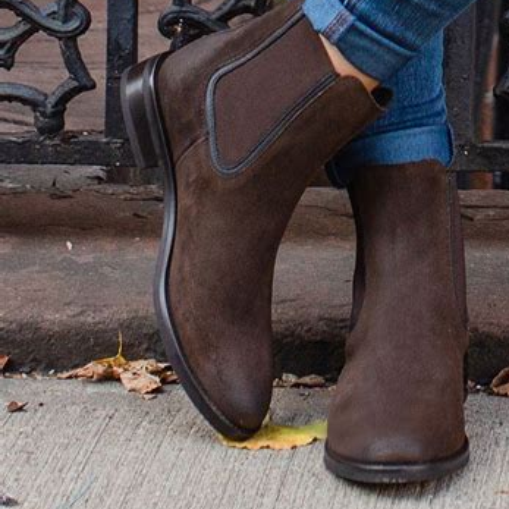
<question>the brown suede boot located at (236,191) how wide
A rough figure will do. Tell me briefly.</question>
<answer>My estimate is 0.1 m.</answer>
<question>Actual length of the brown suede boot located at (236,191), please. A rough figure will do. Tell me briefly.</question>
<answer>Around 0.3 m long.</answer>
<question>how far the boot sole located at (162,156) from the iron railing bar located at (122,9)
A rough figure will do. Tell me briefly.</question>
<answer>Straight line: 0.3 m.</answer>
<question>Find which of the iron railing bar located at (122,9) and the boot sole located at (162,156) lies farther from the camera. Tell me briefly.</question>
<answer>The iron railing bar lies farther out.</answer>
